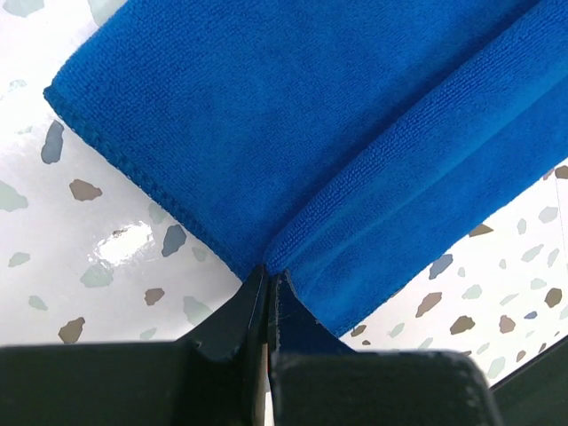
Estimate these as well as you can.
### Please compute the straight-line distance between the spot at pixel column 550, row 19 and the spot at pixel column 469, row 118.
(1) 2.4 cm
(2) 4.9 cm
2

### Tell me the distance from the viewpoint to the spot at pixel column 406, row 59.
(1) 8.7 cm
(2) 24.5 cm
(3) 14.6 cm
3

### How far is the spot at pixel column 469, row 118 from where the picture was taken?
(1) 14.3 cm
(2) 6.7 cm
1

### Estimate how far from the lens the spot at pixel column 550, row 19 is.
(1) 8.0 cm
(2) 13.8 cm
2

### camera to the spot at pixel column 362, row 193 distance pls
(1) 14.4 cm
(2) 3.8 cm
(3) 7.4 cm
1

